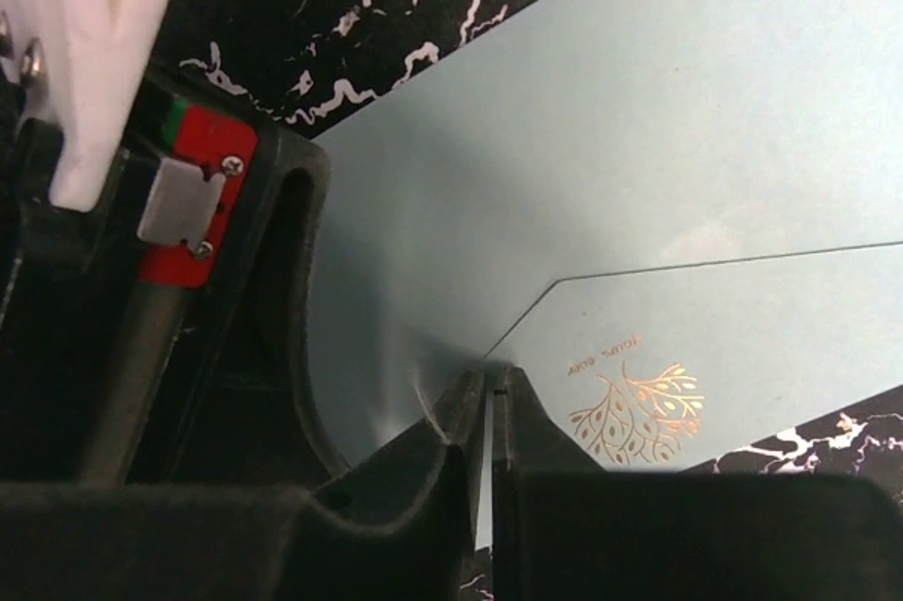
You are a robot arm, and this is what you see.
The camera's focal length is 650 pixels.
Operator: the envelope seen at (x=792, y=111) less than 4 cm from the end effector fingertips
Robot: no
